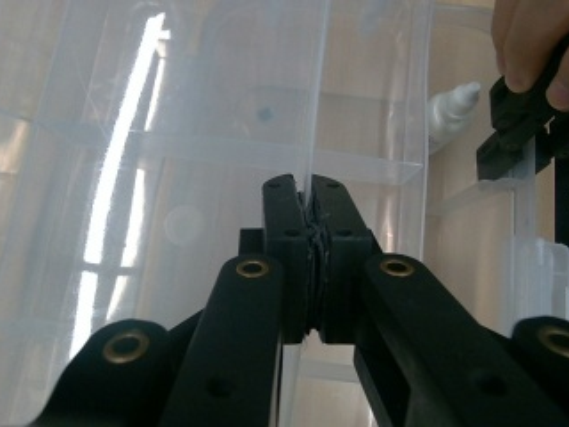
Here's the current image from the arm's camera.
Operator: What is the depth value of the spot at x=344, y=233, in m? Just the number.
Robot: 0.090
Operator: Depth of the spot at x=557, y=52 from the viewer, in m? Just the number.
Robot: 0.147
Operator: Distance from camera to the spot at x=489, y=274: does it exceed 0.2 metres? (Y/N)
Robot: Y
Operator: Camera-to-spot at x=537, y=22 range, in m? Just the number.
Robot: 0.141
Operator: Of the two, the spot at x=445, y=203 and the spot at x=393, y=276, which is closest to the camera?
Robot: spot at x=393, y=276
